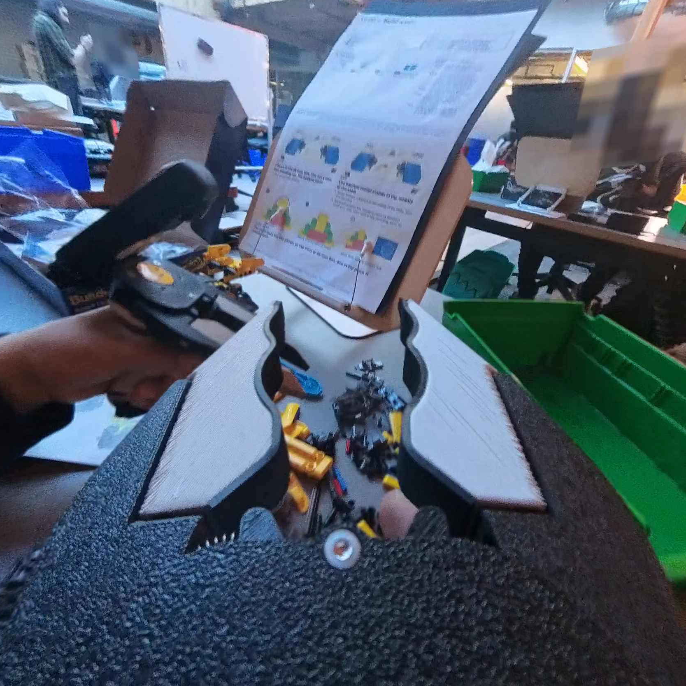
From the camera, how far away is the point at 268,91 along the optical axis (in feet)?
9.745

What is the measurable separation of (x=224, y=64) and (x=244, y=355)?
3506 millimetres

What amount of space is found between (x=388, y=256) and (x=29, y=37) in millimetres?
7427

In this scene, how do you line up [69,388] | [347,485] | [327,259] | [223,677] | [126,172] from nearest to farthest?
[223,677]
[69,388]
[347,485]
[327,259]
[126,172]

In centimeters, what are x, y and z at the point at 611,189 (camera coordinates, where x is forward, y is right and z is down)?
(152.4, 125.3, -71.9)

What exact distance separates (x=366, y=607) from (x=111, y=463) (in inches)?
2.25

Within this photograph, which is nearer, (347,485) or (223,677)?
(223,677)

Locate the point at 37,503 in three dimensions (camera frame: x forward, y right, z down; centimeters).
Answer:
(26.2, -23.8, 12.4)

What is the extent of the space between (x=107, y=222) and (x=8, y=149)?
724 mm

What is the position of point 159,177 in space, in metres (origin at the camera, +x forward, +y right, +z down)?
(0.200, -0.111, -0.101)

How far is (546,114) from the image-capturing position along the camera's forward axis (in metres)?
1.270

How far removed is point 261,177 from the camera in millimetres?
542

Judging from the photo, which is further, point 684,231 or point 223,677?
point 684,231

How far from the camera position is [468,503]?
0.206ft

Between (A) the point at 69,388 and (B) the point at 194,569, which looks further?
(A) the point at 69,388

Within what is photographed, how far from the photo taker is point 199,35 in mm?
2431

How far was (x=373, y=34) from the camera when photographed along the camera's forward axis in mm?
503

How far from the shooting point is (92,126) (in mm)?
1415

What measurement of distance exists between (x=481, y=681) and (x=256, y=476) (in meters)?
0.046

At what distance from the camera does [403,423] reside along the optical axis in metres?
0.079

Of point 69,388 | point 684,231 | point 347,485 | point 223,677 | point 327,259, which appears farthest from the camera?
point 684,231

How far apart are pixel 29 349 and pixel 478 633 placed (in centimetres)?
30.4

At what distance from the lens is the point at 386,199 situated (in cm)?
42.6
